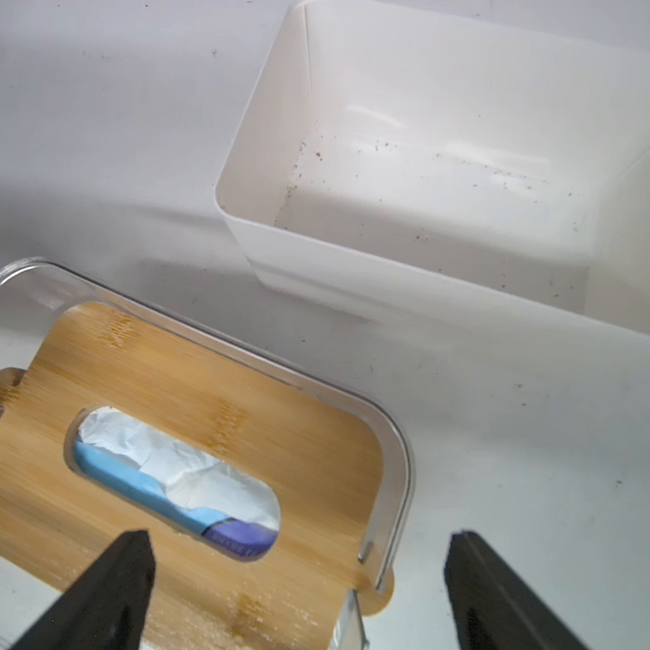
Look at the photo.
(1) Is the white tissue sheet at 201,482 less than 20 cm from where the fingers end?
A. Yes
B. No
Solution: A
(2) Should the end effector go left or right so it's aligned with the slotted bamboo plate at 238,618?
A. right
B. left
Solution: B
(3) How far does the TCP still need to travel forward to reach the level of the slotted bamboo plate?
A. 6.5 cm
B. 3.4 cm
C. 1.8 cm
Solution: B
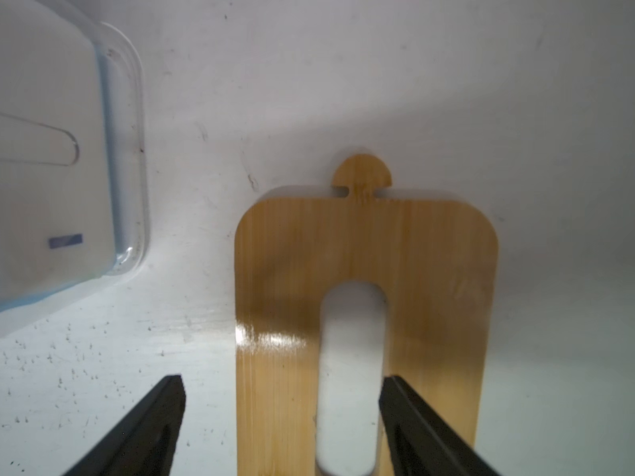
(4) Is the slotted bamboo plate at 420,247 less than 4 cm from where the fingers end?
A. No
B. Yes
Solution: A
